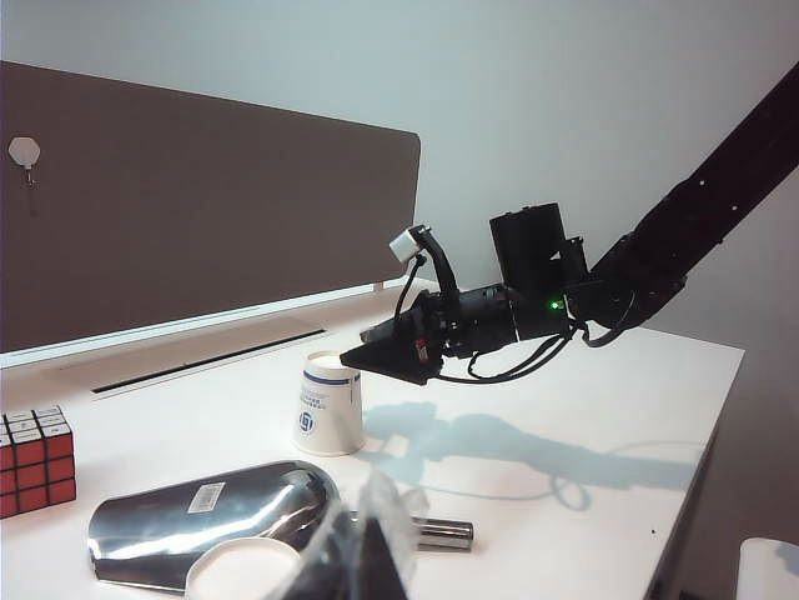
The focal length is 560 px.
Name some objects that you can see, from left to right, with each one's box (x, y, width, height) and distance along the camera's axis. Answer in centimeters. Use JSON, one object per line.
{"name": "red Rubik's cube", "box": [0, 406, 76, 112], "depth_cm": 41.6}
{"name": "silver metal scoop", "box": [87, 461, 386, 131], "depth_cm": 37.1}
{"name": "white paper cup", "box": [185, 538, 115, 62], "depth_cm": 25.3}
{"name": "white paper cup", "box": [293, 351, 72, 105], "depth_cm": 53.6}

